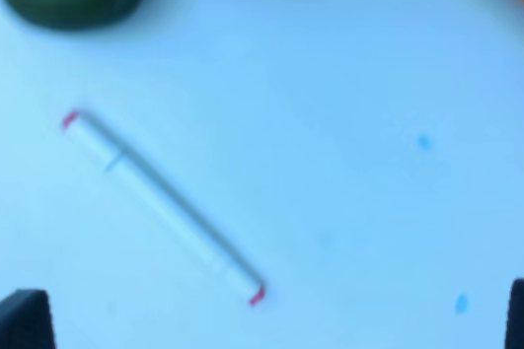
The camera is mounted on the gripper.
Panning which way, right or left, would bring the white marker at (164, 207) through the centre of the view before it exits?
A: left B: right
A
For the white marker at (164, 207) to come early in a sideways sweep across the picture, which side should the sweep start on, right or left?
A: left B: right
A
